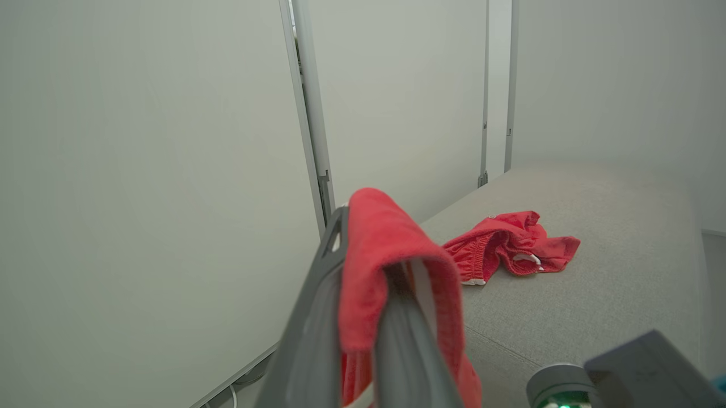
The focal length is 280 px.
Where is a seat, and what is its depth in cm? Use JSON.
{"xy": [612, 272], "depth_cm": 44.9}
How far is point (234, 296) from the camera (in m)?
0.655
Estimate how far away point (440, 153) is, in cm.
119.9
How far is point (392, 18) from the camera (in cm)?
83.9
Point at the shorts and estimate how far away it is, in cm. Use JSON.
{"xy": [510, 250], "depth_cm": 47.0}
